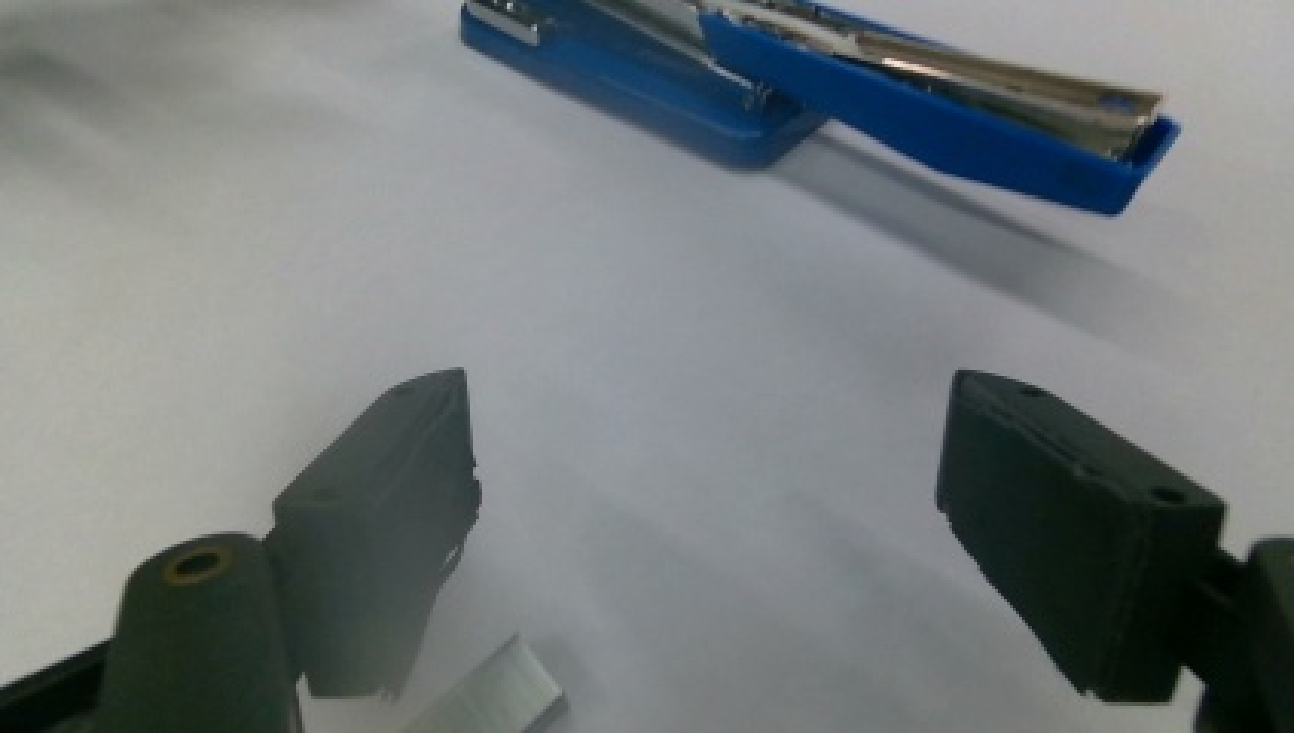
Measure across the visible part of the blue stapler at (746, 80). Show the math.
Actual size ≈ 20.7 cm
Opposite edges: (467, 45), (1175, 135)
Size in the image = √((1175 - 467)² + (135 - 45)²) = 714 px
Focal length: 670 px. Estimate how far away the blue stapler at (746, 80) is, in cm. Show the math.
Depth = focal length · actual size / size in the image = 670 · 20.7 / 714 = 19.4 cm
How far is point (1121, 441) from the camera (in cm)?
7.3
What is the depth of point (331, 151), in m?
0.200
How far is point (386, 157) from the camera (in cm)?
19.7
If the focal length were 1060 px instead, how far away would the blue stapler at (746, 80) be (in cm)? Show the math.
Depth = focal length · actual size / size in the image = 1060 · 20.7 / 714 = 30.7 cm
